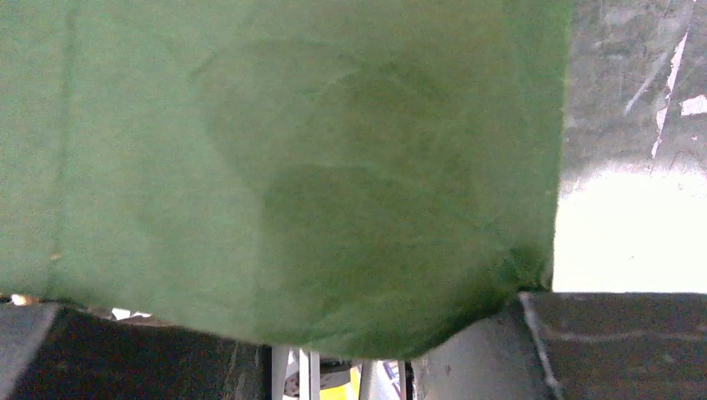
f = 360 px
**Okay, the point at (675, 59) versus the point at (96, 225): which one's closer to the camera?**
point at (96, 225)

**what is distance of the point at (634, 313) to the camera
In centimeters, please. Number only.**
3.3

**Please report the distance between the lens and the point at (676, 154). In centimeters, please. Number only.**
12.9

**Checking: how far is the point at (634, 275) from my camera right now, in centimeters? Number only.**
15.5

